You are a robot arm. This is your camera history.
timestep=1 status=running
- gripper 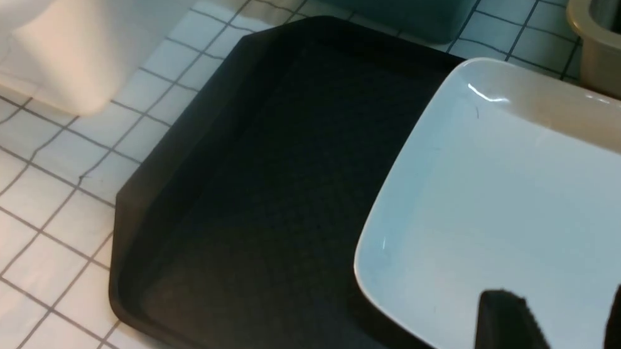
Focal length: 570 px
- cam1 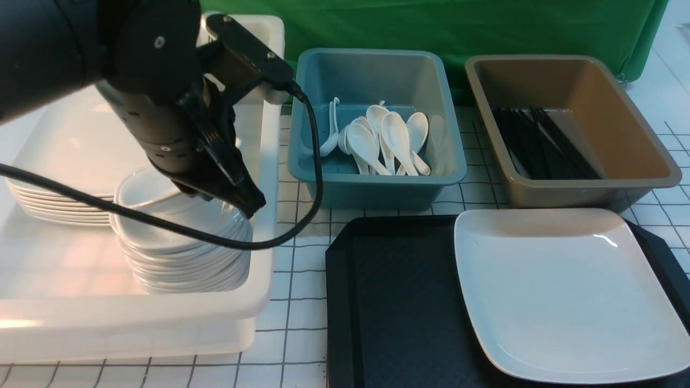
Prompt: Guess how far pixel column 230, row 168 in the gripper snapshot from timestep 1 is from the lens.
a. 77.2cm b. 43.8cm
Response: b

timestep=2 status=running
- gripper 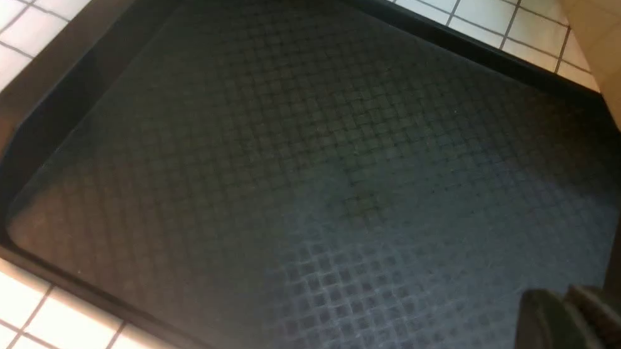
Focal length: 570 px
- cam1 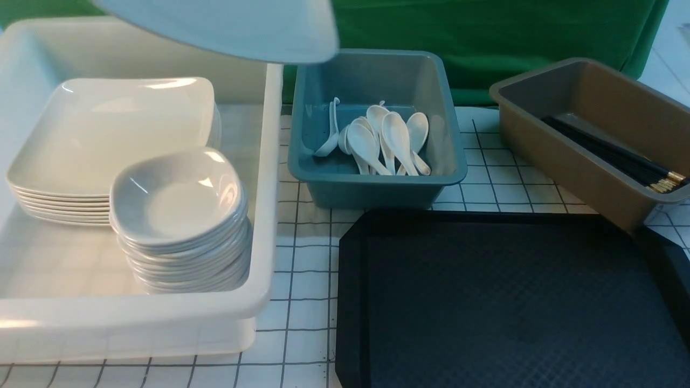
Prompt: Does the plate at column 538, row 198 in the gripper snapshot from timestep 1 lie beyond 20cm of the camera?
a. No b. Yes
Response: b

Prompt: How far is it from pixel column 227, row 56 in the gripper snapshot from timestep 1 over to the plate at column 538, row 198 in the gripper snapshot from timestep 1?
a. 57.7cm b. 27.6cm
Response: b

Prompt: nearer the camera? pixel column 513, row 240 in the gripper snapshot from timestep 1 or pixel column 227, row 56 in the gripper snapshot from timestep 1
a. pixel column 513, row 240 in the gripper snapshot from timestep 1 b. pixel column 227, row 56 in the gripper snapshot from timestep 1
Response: a

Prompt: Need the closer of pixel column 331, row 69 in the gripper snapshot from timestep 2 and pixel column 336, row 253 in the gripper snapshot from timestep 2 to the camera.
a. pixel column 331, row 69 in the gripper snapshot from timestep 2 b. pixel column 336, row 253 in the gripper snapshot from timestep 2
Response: b

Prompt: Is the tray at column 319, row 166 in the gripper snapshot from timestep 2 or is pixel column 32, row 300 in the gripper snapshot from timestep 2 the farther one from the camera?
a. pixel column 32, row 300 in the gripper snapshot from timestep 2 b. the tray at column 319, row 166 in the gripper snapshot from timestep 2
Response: b

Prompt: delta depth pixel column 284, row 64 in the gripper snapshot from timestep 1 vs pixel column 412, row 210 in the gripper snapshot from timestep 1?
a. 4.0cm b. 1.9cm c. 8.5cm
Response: c

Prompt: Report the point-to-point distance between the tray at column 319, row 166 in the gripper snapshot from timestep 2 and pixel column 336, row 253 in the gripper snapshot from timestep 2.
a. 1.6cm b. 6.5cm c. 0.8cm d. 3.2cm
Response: b

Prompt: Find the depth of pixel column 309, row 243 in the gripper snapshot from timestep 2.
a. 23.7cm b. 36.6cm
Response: b

